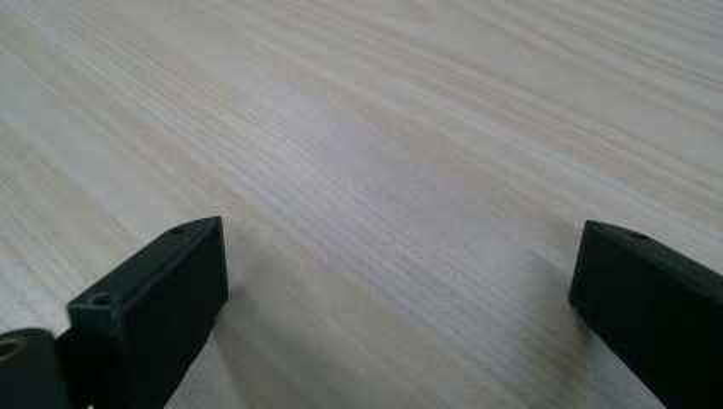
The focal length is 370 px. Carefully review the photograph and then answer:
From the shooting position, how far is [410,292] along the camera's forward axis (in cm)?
10.0

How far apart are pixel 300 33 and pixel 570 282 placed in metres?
0.13

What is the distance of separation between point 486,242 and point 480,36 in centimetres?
8.8

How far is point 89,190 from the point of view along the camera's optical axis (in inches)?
4.49

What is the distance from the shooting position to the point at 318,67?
0.454 ft

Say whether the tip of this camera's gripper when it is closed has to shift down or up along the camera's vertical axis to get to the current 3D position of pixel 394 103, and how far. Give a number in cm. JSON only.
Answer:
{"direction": "up", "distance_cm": 4.2}

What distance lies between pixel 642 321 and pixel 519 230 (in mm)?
43

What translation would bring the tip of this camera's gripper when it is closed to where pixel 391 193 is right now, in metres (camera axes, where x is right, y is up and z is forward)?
(0.000, 0.010, 0.001)

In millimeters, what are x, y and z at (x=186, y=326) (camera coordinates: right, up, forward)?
(-32, -22, 67)

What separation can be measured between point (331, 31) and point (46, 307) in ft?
0.43

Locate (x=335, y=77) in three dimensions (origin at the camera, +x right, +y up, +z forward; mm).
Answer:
(-9, 47, 136)

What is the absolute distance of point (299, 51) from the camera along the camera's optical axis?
0.14 m

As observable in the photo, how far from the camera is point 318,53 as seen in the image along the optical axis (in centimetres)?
14.2

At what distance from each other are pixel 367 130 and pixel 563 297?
7.7cm

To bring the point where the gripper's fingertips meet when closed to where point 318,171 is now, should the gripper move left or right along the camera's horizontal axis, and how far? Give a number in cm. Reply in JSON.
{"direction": "left", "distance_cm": 2.2}

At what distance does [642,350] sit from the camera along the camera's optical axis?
6.8 centimetres

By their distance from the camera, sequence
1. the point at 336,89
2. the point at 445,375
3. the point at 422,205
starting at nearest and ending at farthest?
the point at 445,375, the point at 422,205, the point at 336,89

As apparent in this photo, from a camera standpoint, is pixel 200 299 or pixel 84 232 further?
pixel 84 232

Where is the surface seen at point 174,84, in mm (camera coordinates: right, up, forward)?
(-68, 44, 135)

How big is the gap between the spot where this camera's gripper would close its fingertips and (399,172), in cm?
1.7

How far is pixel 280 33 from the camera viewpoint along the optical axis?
0.483 ft

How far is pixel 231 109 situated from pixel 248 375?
0.282 feet

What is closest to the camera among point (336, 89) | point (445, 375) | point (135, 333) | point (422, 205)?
point (135, 333)

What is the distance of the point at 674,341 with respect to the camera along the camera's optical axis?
2.44 inches

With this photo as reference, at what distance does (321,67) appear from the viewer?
13.8 cm

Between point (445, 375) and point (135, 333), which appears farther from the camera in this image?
point (445, 375)

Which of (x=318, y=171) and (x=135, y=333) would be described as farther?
(x=318, y=171)
